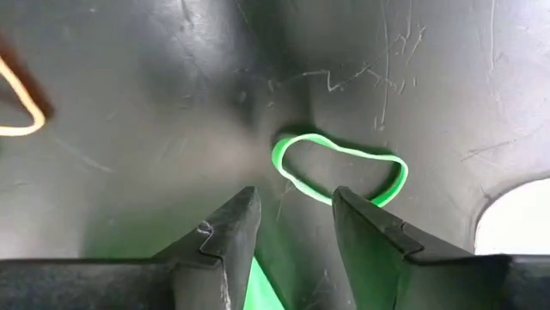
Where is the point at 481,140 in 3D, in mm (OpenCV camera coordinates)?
(106, -6, 141)

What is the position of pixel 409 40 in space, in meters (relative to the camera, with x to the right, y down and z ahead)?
(0.056, -0.047, 0.115)

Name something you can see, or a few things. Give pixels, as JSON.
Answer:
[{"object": "thin green rubber band", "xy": [339, 169]}]

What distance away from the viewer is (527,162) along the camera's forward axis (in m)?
0.149

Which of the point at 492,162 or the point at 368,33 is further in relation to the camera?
the point at 492,162

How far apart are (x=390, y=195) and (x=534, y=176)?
85 mm

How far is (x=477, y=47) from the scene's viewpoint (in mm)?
118

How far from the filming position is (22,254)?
153 mm

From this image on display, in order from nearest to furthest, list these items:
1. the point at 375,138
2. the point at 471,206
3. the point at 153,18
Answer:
the point at 153,18
the point at 375,138
the point at 471,206

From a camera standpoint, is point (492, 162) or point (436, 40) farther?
point (492, 162)

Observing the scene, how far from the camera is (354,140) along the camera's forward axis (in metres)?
0.135

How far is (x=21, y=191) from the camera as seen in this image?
0.439ft

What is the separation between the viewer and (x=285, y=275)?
17.8 centimetres

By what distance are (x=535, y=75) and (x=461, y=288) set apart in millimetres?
134

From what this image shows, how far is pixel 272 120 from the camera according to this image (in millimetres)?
127

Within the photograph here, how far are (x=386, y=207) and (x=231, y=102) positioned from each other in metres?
0.103

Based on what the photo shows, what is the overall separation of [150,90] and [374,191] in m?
0.121

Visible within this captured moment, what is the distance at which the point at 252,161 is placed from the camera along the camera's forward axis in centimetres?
13.6
